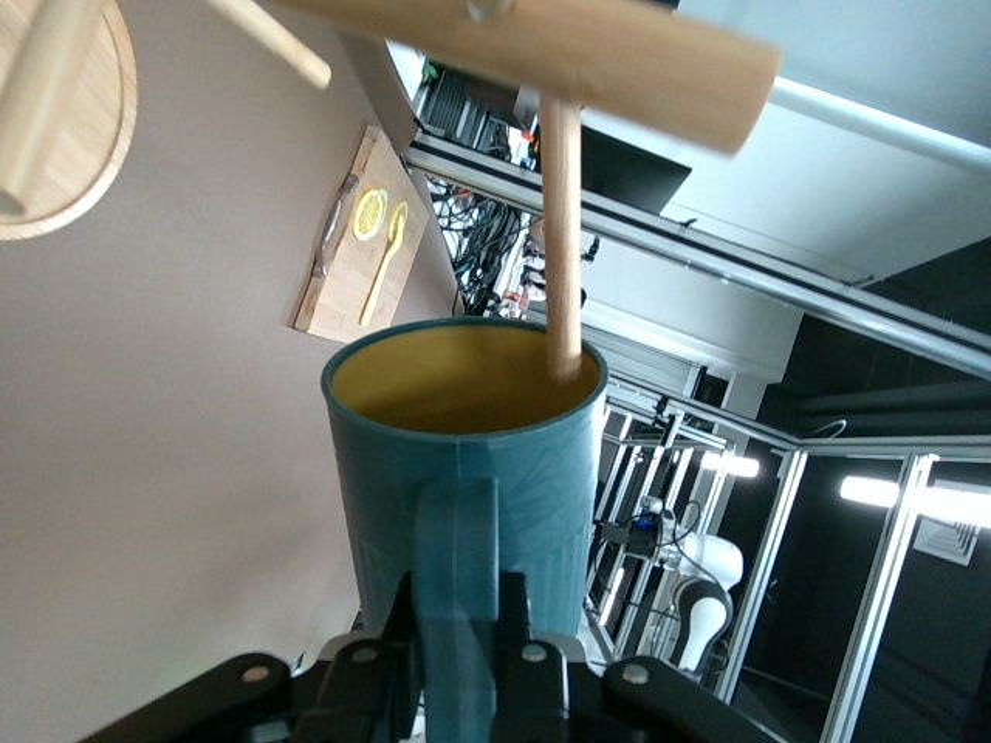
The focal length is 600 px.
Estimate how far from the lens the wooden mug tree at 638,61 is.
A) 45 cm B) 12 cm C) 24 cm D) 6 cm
B
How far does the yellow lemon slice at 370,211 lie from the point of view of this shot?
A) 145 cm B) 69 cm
B
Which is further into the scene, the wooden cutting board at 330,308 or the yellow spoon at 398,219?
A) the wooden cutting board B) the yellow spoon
B
